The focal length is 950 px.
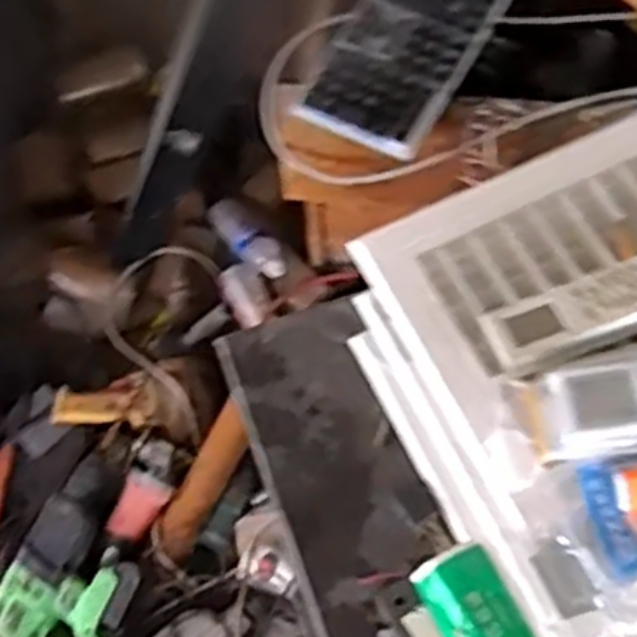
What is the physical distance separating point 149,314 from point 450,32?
0.931 m

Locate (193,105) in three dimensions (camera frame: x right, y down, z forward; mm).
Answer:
(-166, -285, 1283)

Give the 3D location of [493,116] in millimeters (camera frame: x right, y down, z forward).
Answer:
(170, -196, 921)

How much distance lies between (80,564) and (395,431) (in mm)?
847

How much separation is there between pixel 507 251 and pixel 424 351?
102 mm

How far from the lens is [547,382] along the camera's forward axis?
573mm

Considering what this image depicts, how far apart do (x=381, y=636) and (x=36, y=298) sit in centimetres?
120.0

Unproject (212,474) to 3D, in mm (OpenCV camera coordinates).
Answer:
(-164, 242, 1483)

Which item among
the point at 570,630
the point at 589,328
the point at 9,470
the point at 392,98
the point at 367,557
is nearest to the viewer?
the point at 570,630

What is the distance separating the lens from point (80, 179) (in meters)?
1.870

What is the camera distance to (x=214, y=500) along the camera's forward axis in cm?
147.9

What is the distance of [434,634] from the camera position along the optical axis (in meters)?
0.580

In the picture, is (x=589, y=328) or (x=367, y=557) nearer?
(x=589, y=328)

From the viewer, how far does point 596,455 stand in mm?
559

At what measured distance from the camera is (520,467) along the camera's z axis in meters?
0.562

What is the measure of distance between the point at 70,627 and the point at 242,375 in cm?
76.6

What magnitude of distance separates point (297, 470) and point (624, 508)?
263mm

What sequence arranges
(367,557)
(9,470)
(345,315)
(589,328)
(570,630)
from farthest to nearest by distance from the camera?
(9,470) > (345,315) > (367,557) > (589,328) > (570,630)

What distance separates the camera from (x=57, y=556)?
4.588ft

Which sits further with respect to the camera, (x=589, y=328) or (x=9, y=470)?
(x=9, y=470)

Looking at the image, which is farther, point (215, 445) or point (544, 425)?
point (215, 445)

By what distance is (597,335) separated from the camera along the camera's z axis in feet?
1.935

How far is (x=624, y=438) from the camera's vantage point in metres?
0.551
